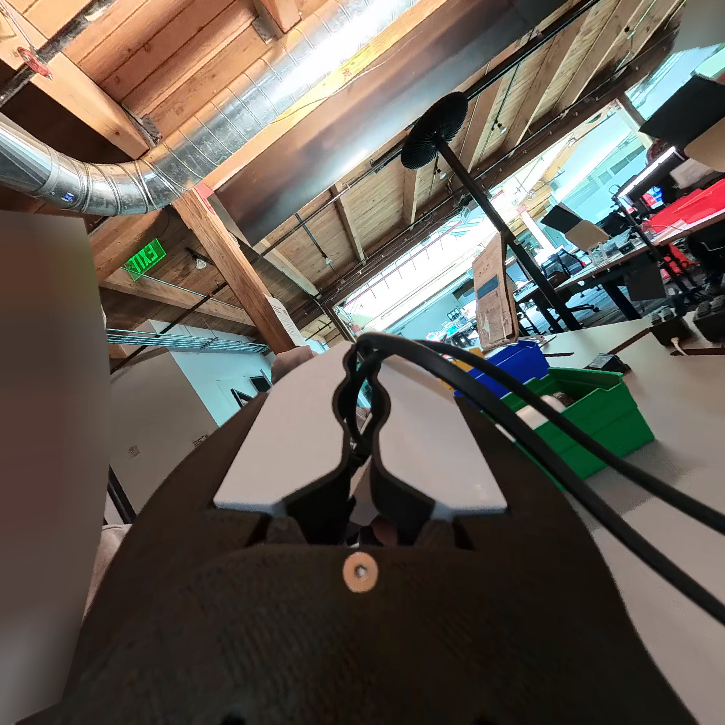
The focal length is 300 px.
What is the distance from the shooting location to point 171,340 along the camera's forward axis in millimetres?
3981

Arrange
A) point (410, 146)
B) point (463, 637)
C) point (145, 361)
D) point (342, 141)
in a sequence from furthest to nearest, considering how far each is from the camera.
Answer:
point (145, 361) > point (342, 141) > point (410, 146) > point (463, 637)

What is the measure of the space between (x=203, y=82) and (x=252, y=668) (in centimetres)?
308.5

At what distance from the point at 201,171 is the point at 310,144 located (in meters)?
0.862

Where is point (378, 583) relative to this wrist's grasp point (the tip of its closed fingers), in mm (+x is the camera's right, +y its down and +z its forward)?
(3, 43, -96)

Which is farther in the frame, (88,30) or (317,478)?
(88,30)

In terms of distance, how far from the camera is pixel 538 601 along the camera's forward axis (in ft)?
0.156

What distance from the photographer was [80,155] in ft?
6.984

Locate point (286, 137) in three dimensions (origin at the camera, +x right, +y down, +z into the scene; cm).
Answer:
(-57.0, -168.7, 227.9)

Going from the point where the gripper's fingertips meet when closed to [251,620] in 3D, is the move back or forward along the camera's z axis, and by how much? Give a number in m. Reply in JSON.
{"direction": "back", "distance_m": 0.101}

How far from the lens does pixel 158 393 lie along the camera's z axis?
4.205m

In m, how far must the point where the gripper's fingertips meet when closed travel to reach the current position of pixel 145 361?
5.054

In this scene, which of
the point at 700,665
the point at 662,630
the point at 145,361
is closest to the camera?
the point at 700,665

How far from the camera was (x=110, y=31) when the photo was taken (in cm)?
170.6

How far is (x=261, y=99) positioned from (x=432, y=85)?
1254 mm

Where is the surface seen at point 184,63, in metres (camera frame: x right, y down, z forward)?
(-1.190, -1.994, 2.029)

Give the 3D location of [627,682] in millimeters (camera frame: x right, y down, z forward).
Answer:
(36, 43, 41)

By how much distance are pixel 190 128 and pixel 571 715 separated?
2.410 m

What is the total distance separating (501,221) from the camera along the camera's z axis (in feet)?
5.147

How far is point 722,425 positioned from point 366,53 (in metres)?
2.861

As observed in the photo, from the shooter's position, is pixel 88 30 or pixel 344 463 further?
pixel 88 30

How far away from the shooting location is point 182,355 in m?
4.390

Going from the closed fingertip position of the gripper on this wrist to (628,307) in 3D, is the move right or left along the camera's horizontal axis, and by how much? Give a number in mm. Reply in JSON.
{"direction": "right", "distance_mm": 2442}

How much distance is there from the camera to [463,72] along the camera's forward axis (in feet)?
7.047

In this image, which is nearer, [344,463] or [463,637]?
[463,637]

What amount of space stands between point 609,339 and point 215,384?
4906 millimetres

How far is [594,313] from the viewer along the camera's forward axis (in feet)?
13.410
